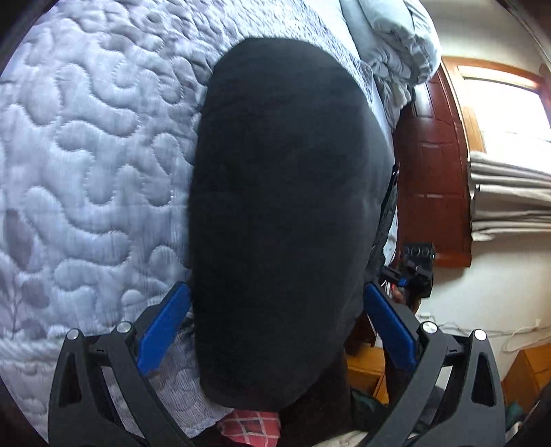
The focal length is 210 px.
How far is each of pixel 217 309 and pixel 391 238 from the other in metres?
1.150

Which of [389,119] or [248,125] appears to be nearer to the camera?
[248,125]

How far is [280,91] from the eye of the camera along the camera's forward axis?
92 mm

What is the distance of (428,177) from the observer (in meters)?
1.120

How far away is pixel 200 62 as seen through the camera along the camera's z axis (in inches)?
4.29

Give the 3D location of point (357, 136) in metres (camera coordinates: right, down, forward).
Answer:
(0.041, -0.044, 0.095)

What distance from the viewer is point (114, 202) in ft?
0.252

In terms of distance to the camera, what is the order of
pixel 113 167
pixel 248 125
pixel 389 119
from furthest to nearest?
pixel 389 119 > pixel 248 125 > pixel 113 167

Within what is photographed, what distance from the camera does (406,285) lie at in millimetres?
383

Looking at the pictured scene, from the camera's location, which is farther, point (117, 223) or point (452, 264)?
point (452, 264)

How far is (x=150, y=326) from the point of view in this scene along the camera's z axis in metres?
0.068

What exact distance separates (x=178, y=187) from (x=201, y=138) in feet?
0.103

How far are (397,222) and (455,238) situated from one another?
0.495m

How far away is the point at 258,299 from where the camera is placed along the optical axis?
0.325ft

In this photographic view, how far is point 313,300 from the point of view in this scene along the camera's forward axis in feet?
0.329

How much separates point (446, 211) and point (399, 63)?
0.972 metres

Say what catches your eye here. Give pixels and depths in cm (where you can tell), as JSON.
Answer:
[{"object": "red-brown wooden door", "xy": [434, 165], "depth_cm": 109.4}, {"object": "quilted bed", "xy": [86, 144]}, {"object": "folded black pants", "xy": [286, 192], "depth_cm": 9.6}]

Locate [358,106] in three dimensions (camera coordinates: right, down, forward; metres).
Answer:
(0.044, -0.062, 0.092)
